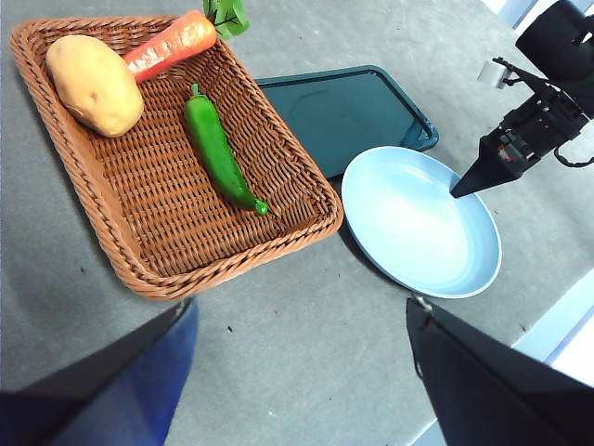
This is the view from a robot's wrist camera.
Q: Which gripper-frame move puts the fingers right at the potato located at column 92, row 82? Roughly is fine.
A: Left: 17cm, up: 6cm, forward: 25cm.
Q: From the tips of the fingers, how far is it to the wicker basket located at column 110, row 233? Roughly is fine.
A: Roughly 20cm.
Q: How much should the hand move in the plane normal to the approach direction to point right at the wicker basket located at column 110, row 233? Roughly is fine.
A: Left: 13cm, down: 4cm.
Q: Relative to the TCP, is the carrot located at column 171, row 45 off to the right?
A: No.
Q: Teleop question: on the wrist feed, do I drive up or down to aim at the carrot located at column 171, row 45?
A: Up.
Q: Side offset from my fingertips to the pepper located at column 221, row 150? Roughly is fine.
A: Left: 8cm.
